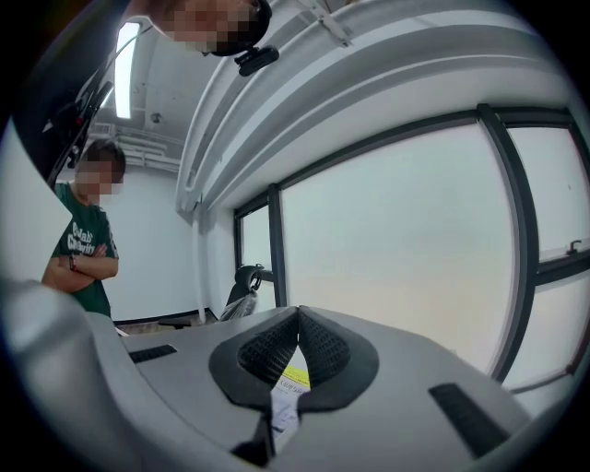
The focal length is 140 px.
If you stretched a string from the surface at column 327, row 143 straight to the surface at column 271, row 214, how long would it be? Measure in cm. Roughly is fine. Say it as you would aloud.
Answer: Eighty-two centimetres
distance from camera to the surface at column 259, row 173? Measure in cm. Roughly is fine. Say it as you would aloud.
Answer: One hundred fourteen centimetres
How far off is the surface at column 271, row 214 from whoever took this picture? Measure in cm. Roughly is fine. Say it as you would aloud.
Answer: One hundred thirty-seven centimetres
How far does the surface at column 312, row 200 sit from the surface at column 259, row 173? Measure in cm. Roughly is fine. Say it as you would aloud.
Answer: Fifty-two centimetres
